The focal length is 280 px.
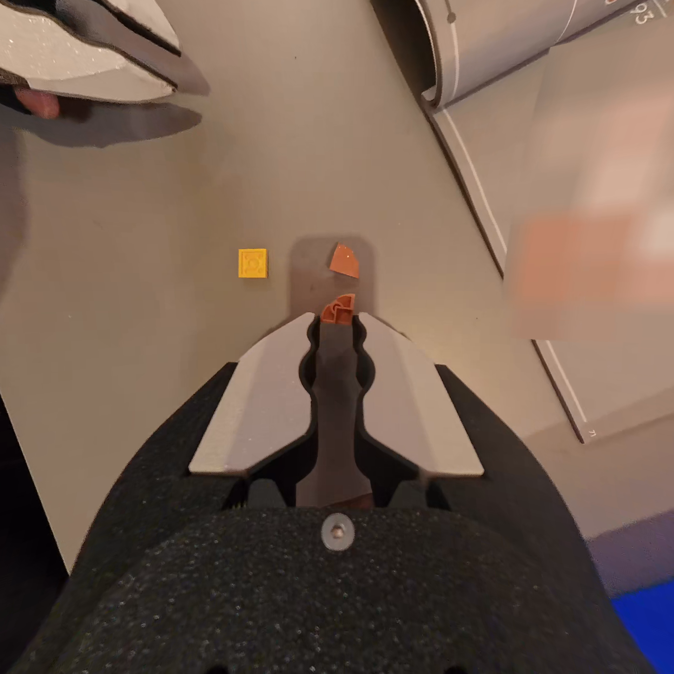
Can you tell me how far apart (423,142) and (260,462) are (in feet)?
0.557

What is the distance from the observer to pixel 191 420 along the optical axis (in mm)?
74

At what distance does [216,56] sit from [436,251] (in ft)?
0.556

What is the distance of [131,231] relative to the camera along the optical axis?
17.5 cm

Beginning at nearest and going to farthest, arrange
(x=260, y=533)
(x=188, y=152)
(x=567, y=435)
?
1. (x=260, y=533)
2. (x=567, y=435)
3. (x=188, y=152)

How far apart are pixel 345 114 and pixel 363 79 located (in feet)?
0.066

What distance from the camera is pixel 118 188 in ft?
0.572

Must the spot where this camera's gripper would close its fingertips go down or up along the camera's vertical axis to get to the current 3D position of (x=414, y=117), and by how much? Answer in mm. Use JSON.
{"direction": "up", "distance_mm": 107}

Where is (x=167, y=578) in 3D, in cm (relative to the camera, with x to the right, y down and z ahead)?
(-2.6, 3.7, 4.4)

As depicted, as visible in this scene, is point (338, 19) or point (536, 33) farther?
point (338, 19)

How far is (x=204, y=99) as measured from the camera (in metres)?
0.165

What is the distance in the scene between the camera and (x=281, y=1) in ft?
0.515

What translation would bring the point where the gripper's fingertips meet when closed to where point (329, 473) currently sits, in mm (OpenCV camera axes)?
(-4, 88, 19)

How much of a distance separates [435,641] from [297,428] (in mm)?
45

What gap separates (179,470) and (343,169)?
15.9cm

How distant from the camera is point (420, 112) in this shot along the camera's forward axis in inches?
5.90

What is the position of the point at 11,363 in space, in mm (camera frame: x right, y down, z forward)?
(-218, 18, 189)

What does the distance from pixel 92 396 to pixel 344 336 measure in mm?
168

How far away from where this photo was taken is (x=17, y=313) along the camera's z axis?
0.187m

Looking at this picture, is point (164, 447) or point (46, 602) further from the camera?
point (46, 602)

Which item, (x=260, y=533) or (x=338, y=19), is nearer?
(x=260, y=533)

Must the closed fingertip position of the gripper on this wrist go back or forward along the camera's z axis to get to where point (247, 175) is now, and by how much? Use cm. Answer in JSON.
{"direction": "forward", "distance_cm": 2.0}

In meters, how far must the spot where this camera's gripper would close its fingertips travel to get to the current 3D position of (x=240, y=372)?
0.066

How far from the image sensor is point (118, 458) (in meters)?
0.181

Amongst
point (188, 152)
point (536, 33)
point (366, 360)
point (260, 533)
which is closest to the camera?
point (260, 533)

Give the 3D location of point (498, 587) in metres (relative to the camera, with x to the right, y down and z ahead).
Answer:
(0.025, 0.039, 0.044)

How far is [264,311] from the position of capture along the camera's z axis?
0.166 meters
